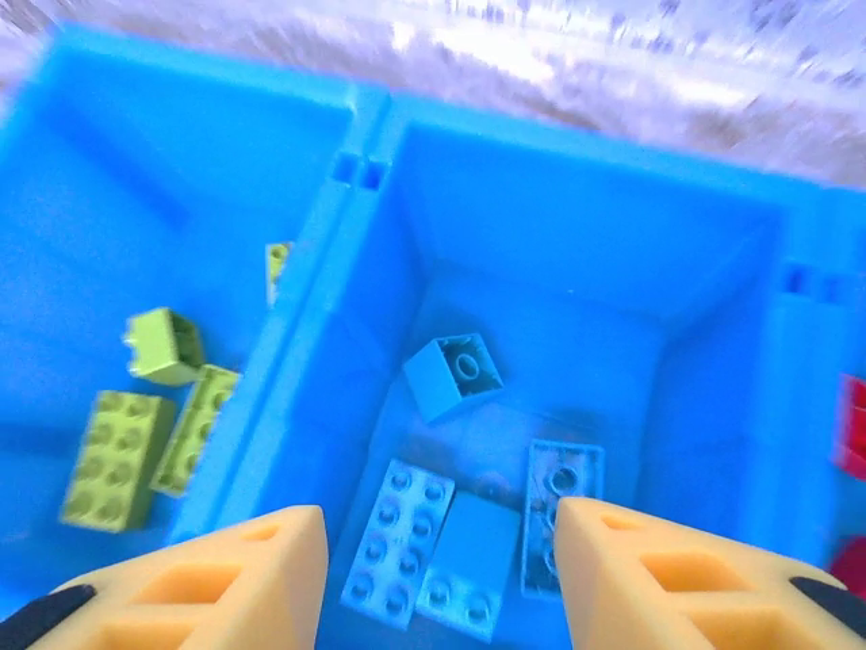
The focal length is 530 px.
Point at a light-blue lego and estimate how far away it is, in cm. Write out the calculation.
Position in the image: (452, 371)
Edge pixels: (412, 390), (489, 353)
Span in pixels = sqrt((489 - 412)^2 + (390 - 353)^2) = 85 px
Physical span: about 4.2 cm
Distance = focal length * physical span / span in pixels = 530 * 4.2 / 85 = 26.2 cm
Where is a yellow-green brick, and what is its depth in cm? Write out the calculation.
Position in the image: (110, 494)
Edge pixels: (100, 528), (137, 395)
Span in pixels = sqrt((137 - 100)^2 + (528 - 395)^2) = 138 px
Physical span: about 6.3 cm
Distance = focal length * physical span / span in pixels = 530 * 6.3 / 138 = 24.2 cm
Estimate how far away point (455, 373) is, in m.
0.25
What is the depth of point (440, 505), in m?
0.23
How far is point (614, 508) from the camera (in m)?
0.08
